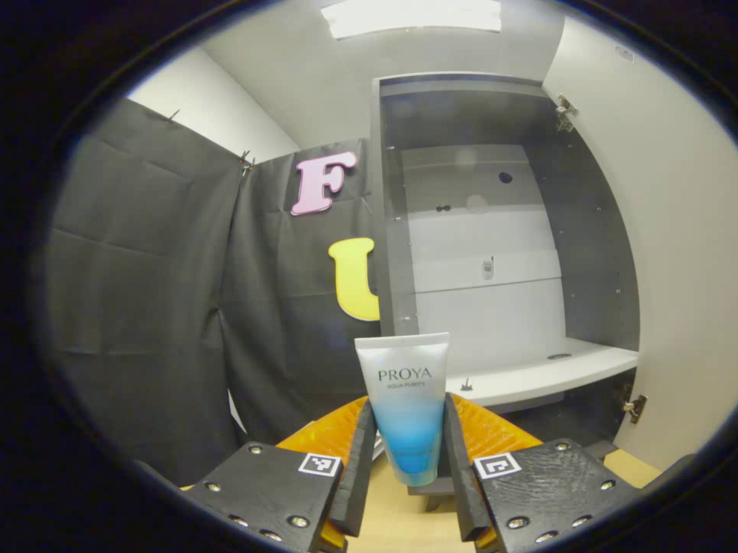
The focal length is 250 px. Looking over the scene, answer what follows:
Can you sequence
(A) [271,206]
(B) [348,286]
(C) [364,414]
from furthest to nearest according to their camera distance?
(A) [271,206]
(B) [348,286]
(C) [364,414]

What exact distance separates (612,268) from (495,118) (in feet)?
1.595

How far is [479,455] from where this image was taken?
6.1 centimetres

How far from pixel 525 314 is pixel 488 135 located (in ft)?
1.866

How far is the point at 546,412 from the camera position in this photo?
38.4 centimetres

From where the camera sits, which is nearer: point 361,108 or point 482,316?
point 482,316

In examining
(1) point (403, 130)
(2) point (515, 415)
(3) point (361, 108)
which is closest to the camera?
(2) point (515, 415)

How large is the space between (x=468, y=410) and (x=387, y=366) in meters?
0.051

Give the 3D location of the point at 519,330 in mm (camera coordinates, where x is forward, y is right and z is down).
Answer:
(479, 344, 145)

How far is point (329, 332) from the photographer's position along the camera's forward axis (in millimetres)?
833

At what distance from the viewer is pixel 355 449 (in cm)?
7.7

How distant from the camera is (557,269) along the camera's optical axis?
18.47 inches

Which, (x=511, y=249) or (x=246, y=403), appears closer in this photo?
(x=511, y=249)

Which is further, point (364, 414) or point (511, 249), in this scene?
point (511, 249)

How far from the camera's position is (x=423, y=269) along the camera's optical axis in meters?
0.568

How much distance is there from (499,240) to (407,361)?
531 millimetres

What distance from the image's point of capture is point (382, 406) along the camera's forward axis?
0.373ft

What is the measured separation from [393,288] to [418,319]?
0.294 meters

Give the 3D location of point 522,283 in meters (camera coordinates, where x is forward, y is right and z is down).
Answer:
(0.496, 0.358, 0.017)

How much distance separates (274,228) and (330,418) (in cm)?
100.7

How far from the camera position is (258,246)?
0.967 m

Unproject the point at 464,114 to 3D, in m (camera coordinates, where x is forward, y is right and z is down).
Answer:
(0.433, 0.207, -0.448)

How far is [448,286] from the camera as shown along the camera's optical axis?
0.544m
